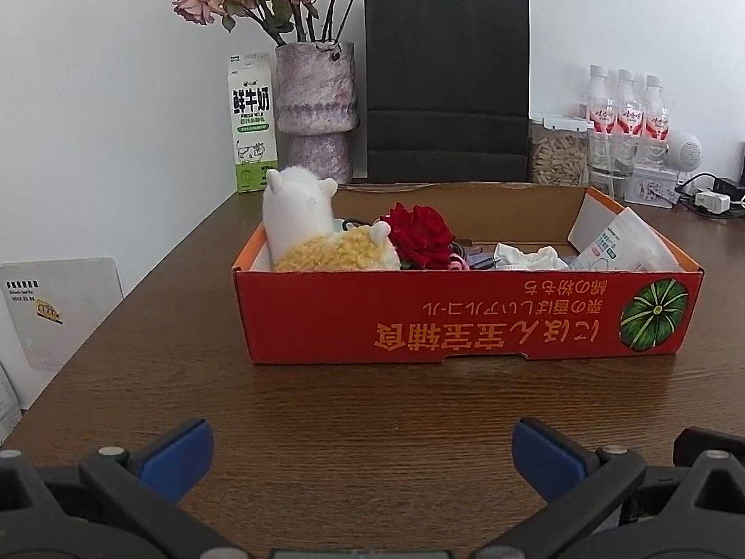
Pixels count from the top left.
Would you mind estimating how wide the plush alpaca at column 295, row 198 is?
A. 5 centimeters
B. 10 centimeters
A

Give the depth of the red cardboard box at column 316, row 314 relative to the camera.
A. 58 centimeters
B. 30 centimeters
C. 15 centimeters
B

